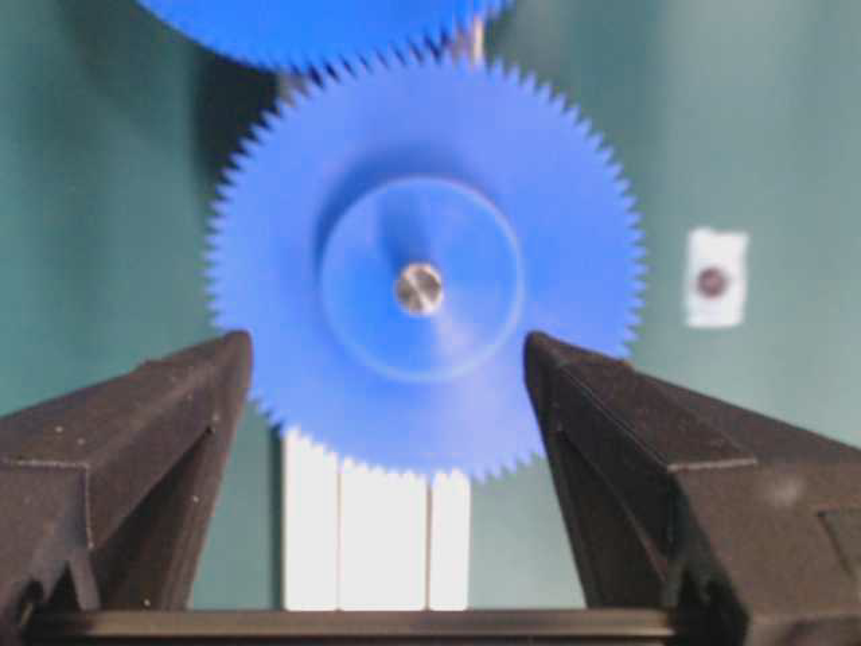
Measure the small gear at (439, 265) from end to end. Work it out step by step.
Actual span ≈ 12.5 cm
Opposite edges: (212, 235), (638, 293)
Apparent span = √((638 - 212)² + (293 - 235)²) = 430 px
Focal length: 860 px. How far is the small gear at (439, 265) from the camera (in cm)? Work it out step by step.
Distance from the camera = focal length × actual span / apparent span = 860 × 12.5 / 430 = 25.0 cm
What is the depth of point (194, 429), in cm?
12.8
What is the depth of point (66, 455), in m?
0.096
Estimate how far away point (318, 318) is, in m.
0.249
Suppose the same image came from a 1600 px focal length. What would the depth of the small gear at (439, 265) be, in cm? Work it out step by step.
Distance from the camera = focal length × actual span / apparent span = 1600 × 12.5 / 430 = 46.5 cm
